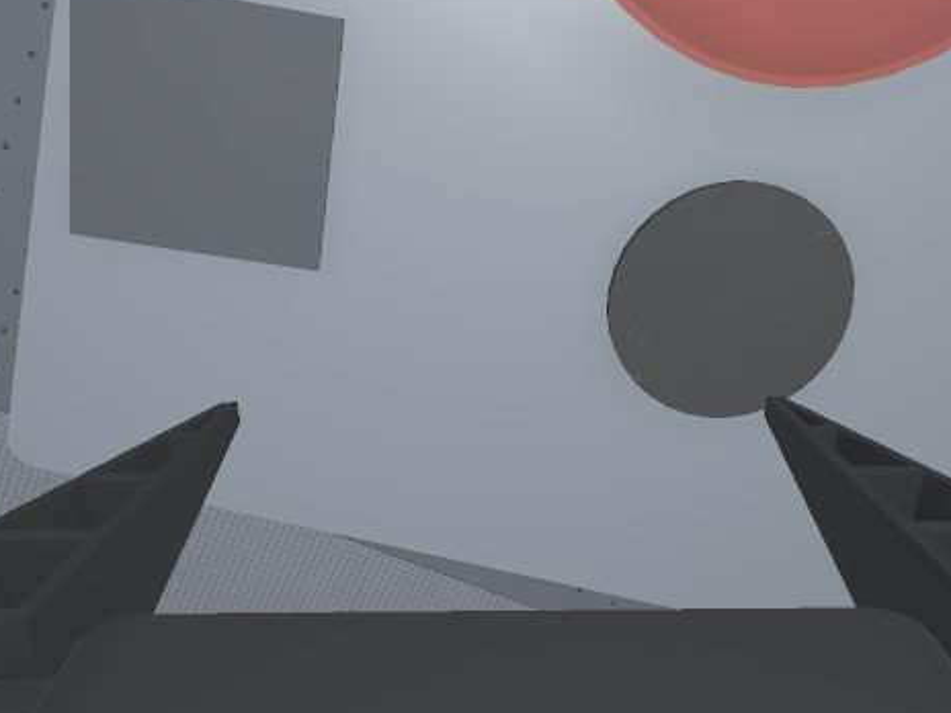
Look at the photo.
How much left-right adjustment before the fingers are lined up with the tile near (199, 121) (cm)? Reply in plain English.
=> In the left-right direction, the tile near (199, 121) is displaced from the claw by 10.0 cm left.
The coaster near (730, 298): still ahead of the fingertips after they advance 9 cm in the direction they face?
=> yes
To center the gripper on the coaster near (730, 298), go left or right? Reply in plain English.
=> Measured against the claw, the coaster near (730, 298) lies right.
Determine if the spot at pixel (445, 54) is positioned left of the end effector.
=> yes
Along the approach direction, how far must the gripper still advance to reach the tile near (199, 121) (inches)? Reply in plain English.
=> To be level with the tile near (199, 121), the gripper must still advance 5.1 in.
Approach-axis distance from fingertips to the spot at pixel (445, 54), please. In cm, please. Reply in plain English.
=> For the fingertips to be even with the spot at pixel (445, 54), the arm must advance 13.8 cm.
